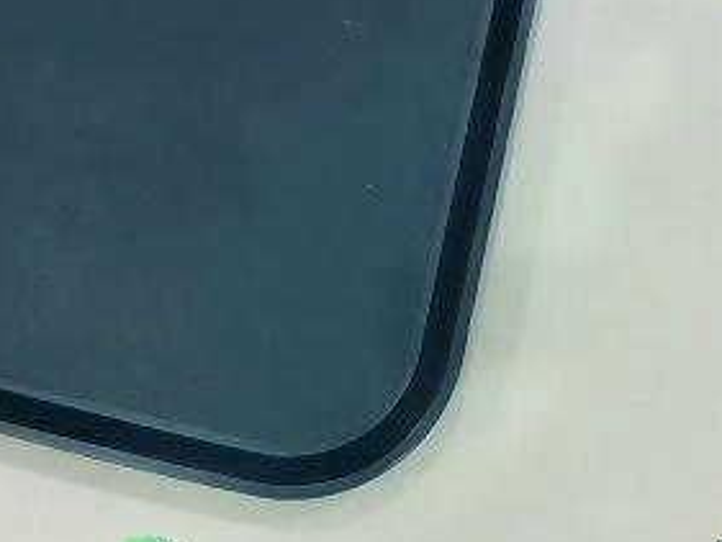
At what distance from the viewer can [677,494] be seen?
32.8 centimetres

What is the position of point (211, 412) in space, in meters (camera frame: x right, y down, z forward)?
(-0.053, 0.049, 0.323)

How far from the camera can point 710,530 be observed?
1.072 ft

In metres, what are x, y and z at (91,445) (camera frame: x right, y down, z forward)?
(-0.094, 0.060, 0.310)

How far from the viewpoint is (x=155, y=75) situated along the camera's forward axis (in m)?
0.34

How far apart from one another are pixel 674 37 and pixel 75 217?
0.798ft

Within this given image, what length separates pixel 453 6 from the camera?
34.7 centimetres

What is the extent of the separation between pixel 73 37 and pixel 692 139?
0.24 meters

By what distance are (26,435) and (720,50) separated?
305mm

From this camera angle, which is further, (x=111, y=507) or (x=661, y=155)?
(x=661, y=155)

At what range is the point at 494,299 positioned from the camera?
0.34 meters

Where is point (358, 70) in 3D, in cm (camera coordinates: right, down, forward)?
(-0.2, -7.5, 34.2)

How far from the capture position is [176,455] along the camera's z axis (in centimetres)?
31.5

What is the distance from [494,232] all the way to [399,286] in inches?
1.64

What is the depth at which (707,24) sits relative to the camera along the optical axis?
35.5 centimetres

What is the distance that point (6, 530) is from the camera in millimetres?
318

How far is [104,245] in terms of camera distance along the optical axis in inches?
12.99

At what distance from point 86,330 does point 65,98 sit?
0.287 ft

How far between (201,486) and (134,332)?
60 millimetres

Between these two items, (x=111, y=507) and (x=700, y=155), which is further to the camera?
(x=700, y=155)
